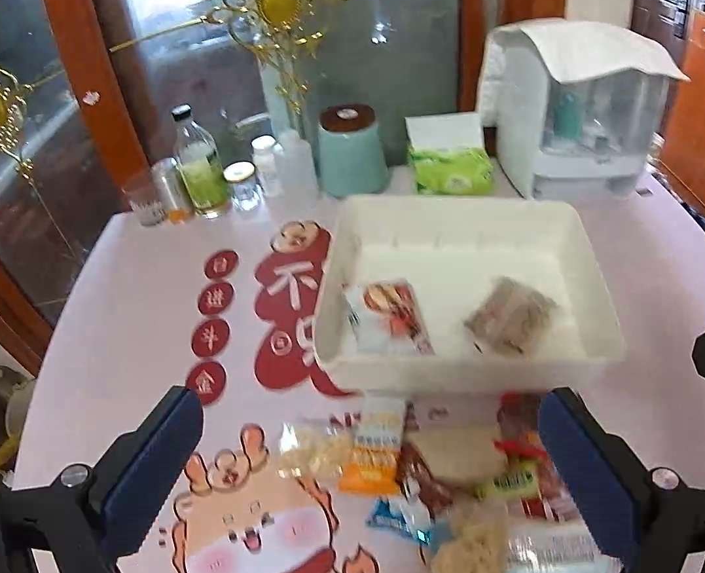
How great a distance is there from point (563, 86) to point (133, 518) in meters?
0.597

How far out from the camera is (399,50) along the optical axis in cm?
57.2

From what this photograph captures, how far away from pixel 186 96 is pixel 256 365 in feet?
1.507

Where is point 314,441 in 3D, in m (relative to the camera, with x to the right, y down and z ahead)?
(-0.036, 0.144, 0.357)

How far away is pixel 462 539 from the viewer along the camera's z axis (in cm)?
26.8

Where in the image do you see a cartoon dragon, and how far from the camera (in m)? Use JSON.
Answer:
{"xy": [256, 553], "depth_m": 0.309}

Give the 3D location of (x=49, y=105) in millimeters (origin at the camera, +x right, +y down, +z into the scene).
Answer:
(-589, -341, 554)

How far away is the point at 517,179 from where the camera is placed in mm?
584

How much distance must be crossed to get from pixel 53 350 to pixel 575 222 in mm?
764

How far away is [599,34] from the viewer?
15.39 inches

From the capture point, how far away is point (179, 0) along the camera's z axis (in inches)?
18.05

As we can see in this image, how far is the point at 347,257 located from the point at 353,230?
0.047 metres

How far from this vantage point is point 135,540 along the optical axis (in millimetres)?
64

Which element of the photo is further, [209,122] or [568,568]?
[209,122]

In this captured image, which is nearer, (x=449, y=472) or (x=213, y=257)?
(x=449, y=472)

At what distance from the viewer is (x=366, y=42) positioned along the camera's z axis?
21.95 inches

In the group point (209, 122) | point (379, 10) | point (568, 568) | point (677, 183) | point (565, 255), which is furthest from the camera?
point (677, 183)

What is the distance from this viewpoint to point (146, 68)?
0.528 m
